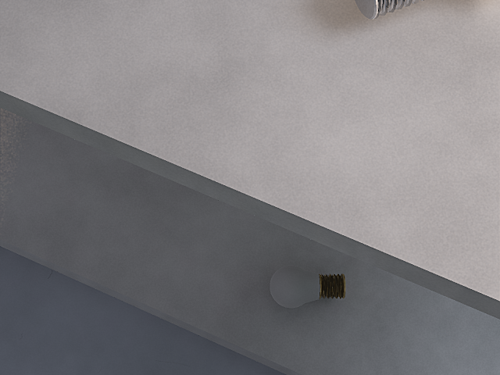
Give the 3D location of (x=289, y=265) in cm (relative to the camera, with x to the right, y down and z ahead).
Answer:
(2.2, 4.3, 51.8)

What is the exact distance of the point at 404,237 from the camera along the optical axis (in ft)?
0.994

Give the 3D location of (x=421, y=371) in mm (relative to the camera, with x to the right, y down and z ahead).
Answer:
(92, 98, 495)

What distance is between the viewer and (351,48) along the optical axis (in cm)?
33.1

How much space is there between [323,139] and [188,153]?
1.82 inches

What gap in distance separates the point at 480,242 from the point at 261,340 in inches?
8.62

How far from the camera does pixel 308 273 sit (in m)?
0.497

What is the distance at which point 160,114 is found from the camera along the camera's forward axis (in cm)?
31.9

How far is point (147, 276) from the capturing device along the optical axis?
1.684ft

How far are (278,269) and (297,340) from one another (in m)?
0.040

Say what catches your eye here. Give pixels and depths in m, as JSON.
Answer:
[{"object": "bulb", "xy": [304, 286], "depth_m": 0.491}]

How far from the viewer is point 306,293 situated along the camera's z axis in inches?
19.38

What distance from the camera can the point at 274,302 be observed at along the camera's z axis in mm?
509

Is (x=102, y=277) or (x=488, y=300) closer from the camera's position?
(x=488, y=300)

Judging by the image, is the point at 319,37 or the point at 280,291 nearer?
the point at 319,37

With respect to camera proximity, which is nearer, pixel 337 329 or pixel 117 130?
pixel 117 130

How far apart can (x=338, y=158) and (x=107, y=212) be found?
243 mm

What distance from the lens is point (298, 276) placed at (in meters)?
0.491
